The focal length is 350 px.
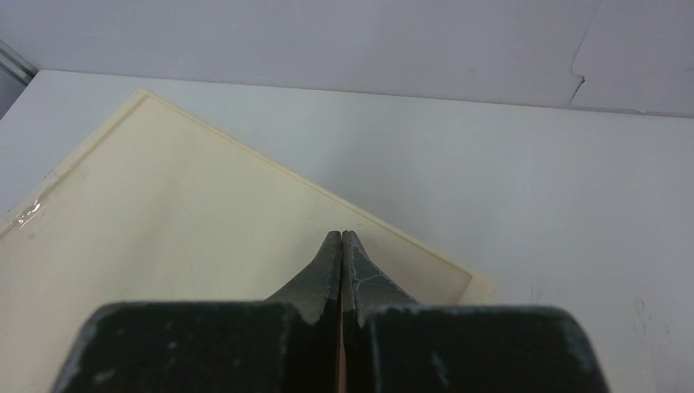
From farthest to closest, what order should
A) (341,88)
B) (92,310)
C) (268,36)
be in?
(341,88)
(268,36)
(92,310)

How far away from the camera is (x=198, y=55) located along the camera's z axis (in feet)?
1.685

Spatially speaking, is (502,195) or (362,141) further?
(362,141)

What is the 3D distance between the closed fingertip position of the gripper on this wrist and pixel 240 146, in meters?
0.078

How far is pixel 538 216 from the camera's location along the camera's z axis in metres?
0.387

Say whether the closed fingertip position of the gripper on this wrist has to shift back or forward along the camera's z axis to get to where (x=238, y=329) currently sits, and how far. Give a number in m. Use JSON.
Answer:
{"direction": "back", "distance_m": 0.117}

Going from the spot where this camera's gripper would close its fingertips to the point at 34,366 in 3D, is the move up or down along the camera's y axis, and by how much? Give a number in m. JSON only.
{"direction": "down", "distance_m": 0.056}

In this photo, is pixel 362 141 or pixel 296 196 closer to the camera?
pixel 296 196

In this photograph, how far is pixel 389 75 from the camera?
46.5cm

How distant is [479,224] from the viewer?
39.2 cm

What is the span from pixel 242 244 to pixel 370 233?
0.191 ft

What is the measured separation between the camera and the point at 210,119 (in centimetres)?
52.6

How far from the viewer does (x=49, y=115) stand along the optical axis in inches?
23.05

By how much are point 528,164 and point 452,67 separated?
0.147 metres

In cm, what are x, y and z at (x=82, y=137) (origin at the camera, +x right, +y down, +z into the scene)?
(-41.3, -9.5, 55.1)

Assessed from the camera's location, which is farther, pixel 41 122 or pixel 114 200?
pixel 41 122

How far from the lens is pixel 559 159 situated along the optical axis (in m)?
0.413

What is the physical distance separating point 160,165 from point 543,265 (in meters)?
0.360

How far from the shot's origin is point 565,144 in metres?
0.420

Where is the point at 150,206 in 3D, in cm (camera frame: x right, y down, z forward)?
(-9.8, 0.5, 17.8)

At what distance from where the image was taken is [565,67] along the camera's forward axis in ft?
1.287

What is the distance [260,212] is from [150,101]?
0.111 metres

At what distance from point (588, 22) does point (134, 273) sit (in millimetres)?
433

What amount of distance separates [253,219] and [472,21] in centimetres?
33.5

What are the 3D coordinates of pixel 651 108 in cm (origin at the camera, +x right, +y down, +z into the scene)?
(36.1, -10.5, 41.3)

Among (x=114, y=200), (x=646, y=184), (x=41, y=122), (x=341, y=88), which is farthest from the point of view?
(x=41, y=122)

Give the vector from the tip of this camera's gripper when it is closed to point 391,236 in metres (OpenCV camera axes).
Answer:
(0.022, 0.000, 0.004)
